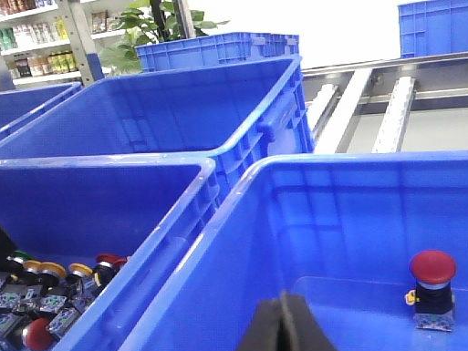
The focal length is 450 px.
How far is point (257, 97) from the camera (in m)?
0.737
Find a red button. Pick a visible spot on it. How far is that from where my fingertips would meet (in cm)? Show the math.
Where the fingertips would meet: at (281, 330), depth ≈ 11.7 cm
Red button: at (432, 266), depth ≈ 38.3 cm
Forward = object depth - fingertip depth = 38.3 - 11.7 = 26.6 cm
Right of the fingertips ≈ 13.1 cm
Down from the fingertips ≈ 1.7 cm
Straight-line distance = √(forward² + right² + down²) = √(26.6² + 13.1² + 1.7²) = 29.7 cm
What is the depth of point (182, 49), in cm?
142.4
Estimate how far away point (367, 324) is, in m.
0.441
